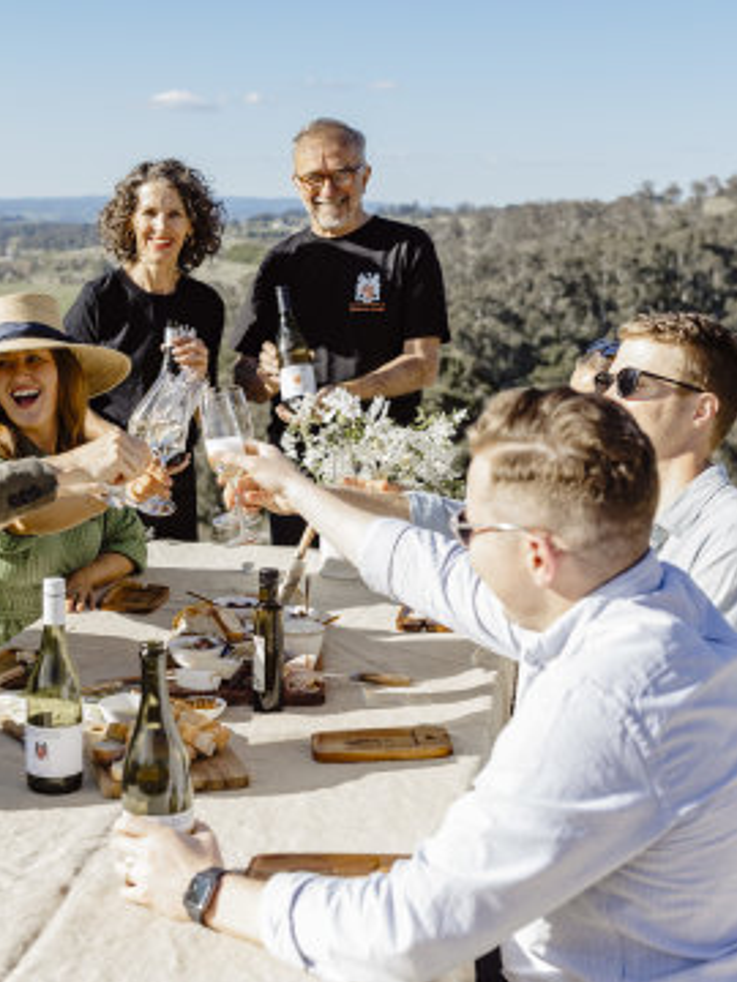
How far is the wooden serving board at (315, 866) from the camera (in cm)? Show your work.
Endpoints: (247, 865), (393, 865)
Actual size ~ 21.6 cm
Size in the image = 393 - 247 = 146 px
Focal length ~ 1160 px
Distance = focal length * actual size / size in the image = 1160 * 21.6 / 146 = 171.6 cm
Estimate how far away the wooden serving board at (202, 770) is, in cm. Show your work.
Endpoints: (97, 783), (247, 767)
Actual size ~ 26.8 cm
Size in the image = sqrt((247 - 97)**2 + (783 - 767)**2) = 151 px
Distance = focal length * actual size / size in the image = 1160 * 26.8 / 151 = 205.9 cm
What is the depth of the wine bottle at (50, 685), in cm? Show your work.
Endpoints: (54, 576), (54, 794)
Actual size ~ 38.4 cm
Size in the image = 794 - 576 = 218 px
Distance = focal length * actual size / size in the image = 1160 * 38.4 / 218 = 204.3 cm
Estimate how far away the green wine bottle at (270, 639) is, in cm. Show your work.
Endpoints: (268, 568), (268, 712)
Actual size ~ 31.0 cm
Size in the image = 712 - 568 = 144 px
Distance = focal length * actual size / size in the image = 1160 * 31.0 / 144 = 249.7 cm
